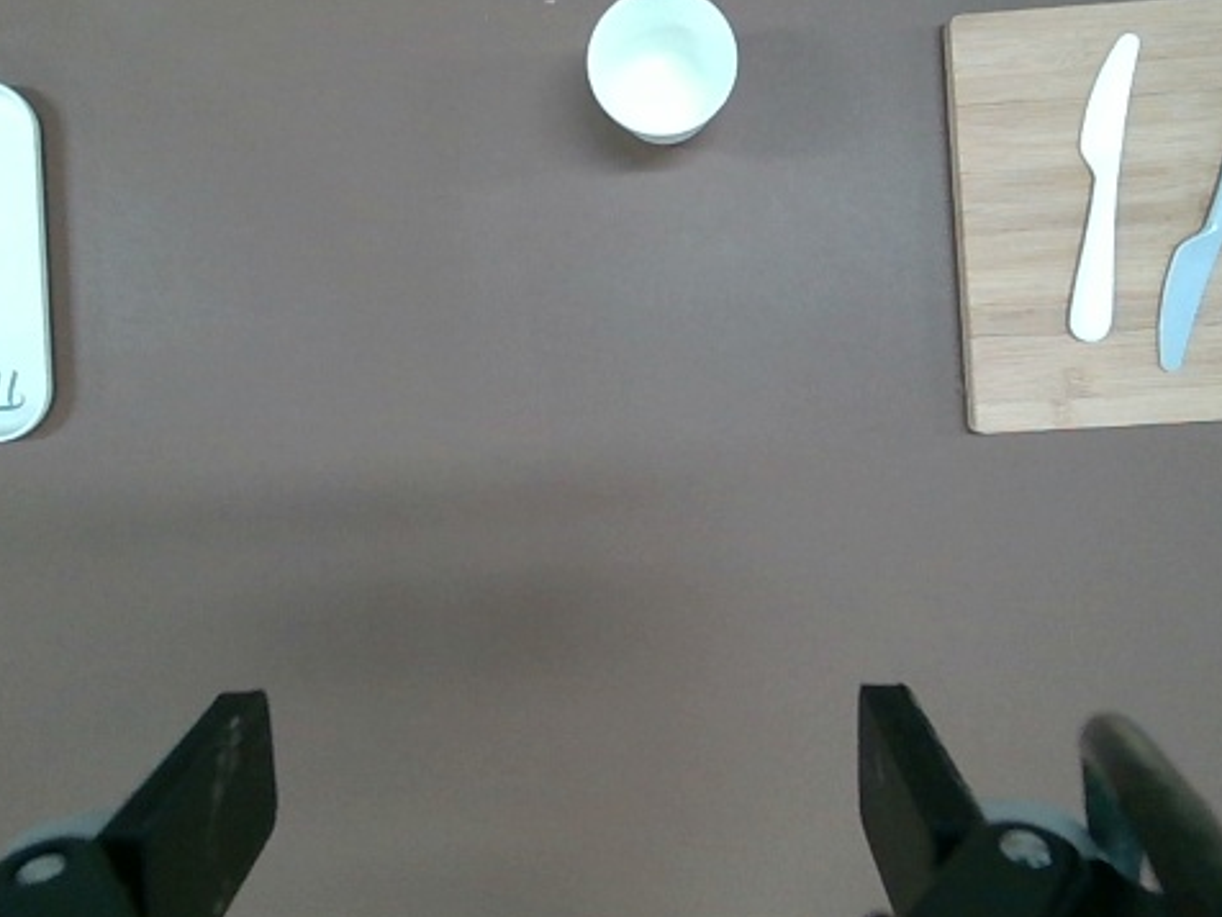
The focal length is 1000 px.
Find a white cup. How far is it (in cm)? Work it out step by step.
Pixel: (661, 60)
Edges: (609, 114), (715, 8)
Span in pixels = sqrt((715 - 609)**2 + (114 - 8)**2) = 150 px
Physical span ~ 7.8 cm
Distance = focal length * physical span / span in pixels = 1000 * 7.8 / 150 = 52.0 cm
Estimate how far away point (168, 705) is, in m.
0.610
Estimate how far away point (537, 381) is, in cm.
59.3
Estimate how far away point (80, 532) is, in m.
0.611
